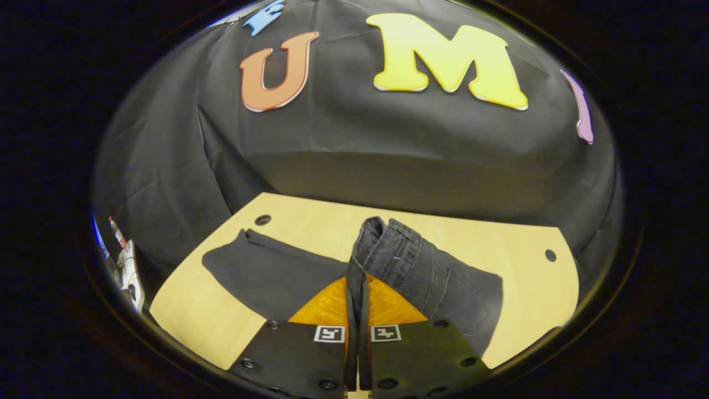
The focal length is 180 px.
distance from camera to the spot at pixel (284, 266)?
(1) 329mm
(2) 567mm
1
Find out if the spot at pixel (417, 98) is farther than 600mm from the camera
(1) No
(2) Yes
1
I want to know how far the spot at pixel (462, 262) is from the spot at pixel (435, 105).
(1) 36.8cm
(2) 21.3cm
1
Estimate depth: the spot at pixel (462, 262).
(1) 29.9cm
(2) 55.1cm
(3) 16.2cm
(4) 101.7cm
1
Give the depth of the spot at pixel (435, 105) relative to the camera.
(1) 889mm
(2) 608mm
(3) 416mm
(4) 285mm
4
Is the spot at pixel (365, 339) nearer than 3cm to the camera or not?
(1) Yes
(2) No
2
